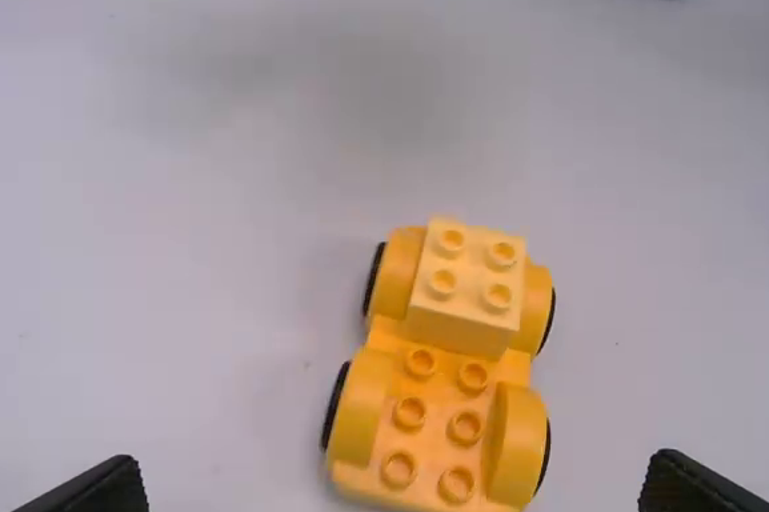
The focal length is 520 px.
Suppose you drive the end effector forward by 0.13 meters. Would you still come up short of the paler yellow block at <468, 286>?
no

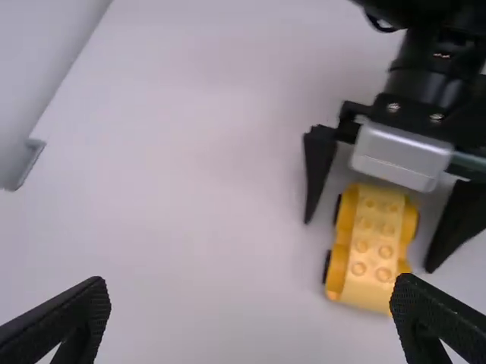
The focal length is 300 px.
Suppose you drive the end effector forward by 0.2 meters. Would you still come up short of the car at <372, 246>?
no

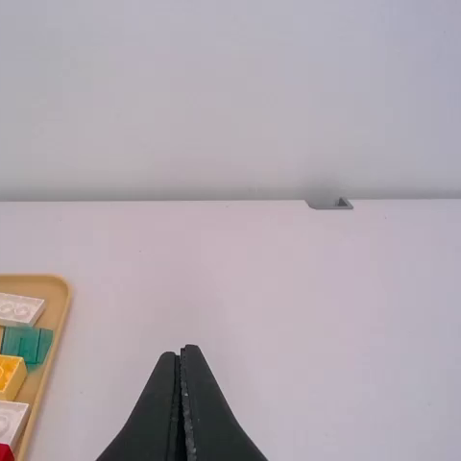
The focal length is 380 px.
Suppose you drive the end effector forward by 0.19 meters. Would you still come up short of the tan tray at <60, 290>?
yes

